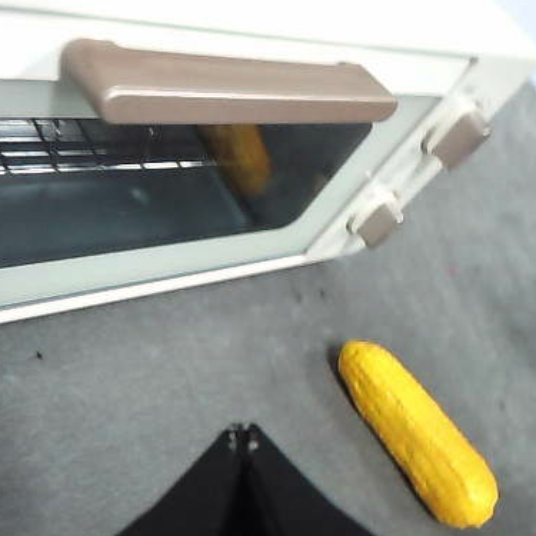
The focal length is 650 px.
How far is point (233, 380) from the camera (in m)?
0.400
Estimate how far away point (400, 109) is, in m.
0.326
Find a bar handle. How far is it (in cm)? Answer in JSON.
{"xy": [229, 87], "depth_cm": 21.3}
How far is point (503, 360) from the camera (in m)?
0.538
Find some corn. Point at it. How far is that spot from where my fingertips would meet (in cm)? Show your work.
Where the fingertips would meet: pixel (247, 471), depth ≈ 12.3 cm
Corn: pixel (416, 432), depth ≈ 40.2 cm
Ahead = object depth - fingertip depth = 40.2 - 12.3 = 27.9 cm
Right of the fingertips ≈ 10.7 cm
Down from the fingertips ≈ 4.3 cm
Straight-line distance = sqrt(ahead^2 + right^2 + down^2) = sqrt(27.9^2 + 10.7^2 + 4.3^2) = 30.2 cm
